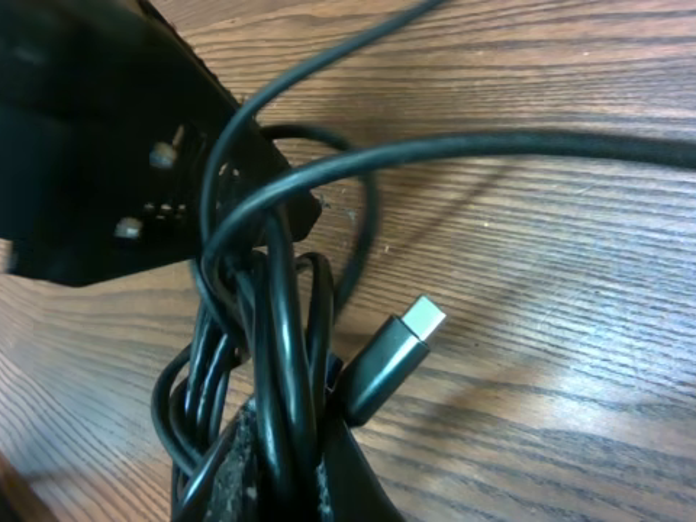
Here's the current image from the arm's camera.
<question>Is the spot at pixel 283,316 nearer to the camera than the spot at pixel 357,210, or the other way round?</question>
<answer>the spot at pixel 283,316</answer>
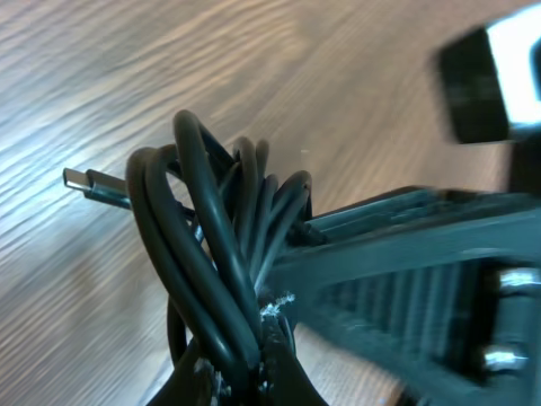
<question>Is the spot at pixel 378,20 nearer to the camera than the spot at pixel 476,258, or the other way round?</question>
<answer>the spot at pixel 476,258</answer>
